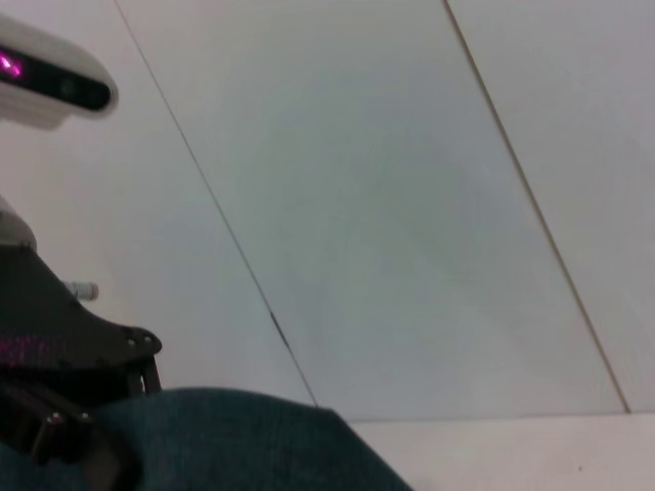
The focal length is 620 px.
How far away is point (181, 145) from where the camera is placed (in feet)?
2.377

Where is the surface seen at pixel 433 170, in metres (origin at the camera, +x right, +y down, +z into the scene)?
(0.078, -0.061, 0.489)

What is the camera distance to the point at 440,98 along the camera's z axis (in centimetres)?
46.1

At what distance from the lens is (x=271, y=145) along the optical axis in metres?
0.619

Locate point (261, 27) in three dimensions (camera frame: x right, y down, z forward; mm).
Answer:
(-67, -203, 573)

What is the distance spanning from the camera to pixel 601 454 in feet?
1.376

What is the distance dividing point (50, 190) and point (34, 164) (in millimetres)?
51

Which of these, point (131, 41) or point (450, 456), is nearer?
point (450, 456)

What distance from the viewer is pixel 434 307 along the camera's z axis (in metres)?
0.539

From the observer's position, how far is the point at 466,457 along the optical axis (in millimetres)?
497

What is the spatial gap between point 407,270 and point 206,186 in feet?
0.955

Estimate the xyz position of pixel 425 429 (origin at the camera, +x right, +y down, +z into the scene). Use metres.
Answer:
(0.084, 0.168, 0.576)

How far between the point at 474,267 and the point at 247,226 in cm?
29.3

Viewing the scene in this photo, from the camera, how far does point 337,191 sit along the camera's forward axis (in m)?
0.576

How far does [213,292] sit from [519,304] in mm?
432

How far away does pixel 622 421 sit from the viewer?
441mm

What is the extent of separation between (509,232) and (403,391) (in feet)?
0.720

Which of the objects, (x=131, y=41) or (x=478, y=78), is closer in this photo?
(x=478, y=78)

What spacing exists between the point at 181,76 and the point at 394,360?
1.246 ft

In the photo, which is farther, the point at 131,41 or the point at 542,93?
the point at 131,41

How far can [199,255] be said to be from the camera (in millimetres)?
783
